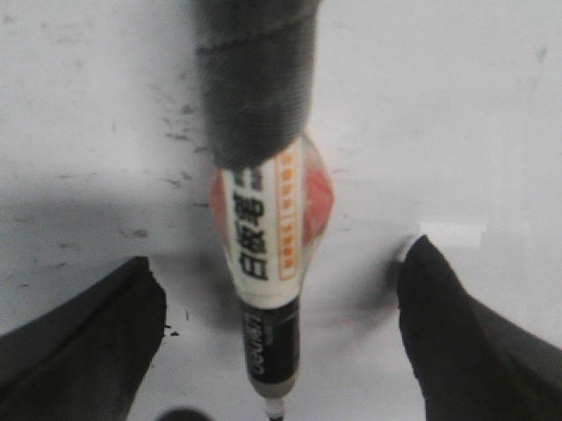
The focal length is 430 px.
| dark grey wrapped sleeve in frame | yes |
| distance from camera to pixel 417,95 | 9.8 cm |
